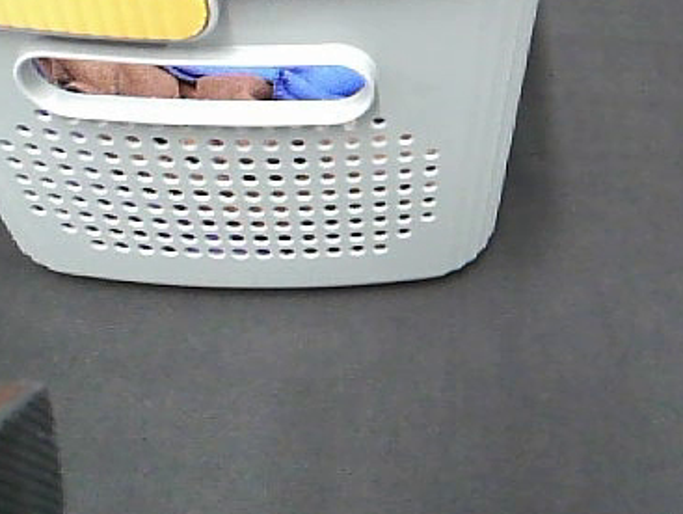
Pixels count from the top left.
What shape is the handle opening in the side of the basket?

It is a long, narrow slot with rounded ends.

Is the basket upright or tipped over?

Upright

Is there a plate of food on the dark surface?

No, there is no plate of food on the dark surface.

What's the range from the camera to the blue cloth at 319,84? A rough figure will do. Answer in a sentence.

The depth is 42 cm.

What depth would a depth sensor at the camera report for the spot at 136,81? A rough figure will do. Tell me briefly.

Around 44 cm.

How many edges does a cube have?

A cube has twelve edges.

